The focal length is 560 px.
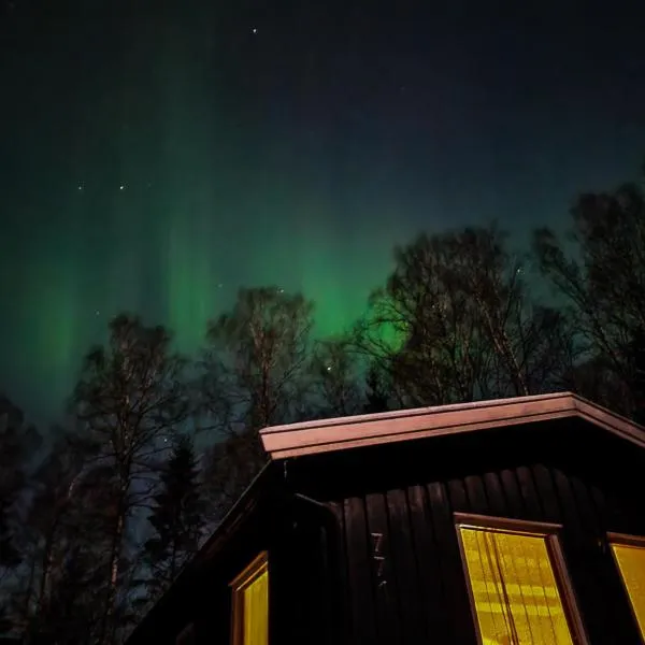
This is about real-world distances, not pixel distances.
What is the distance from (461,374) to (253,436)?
7209 mm

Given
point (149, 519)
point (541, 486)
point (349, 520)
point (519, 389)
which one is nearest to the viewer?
point (349, 520)

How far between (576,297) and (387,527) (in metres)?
14.9

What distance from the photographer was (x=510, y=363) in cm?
1697

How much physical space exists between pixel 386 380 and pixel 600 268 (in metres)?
7.76

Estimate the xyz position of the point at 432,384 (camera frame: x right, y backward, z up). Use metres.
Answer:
(3.52, -18.02, -1.98)

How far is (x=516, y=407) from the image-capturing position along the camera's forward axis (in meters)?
6.18

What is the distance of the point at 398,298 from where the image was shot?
18.9 meters

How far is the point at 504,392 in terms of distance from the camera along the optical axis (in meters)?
17.3

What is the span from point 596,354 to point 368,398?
7.63 metres

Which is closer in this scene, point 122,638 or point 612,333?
point 612,333

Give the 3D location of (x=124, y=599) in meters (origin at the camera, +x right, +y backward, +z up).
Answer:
(-8.08, -22.95, -11.27)

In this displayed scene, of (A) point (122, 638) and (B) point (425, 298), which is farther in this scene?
(A) point (122, 638)

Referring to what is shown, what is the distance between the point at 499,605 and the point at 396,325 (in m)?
13.4

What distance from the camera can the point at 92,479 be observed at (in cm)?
2094

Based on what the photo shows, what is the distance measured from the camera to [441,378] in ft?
58.7

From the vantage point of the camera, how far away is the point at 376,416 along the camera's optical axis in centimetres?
547

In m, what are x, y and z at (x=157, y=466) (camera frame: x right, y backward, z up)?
(-5.69, -19.42, -4.95)

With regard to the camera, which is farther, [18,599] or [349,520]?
[18,599]

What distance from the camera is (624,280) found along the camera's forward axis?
1739cm

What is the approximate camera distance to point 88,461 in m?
19.9

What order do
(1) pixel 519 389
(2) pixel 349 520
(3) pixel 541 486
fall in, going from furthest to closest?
(1) pixel 519 389 → (3) pixel 541 486 → (2) pixel 349 520

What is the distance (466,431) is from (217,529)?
2.99 meters
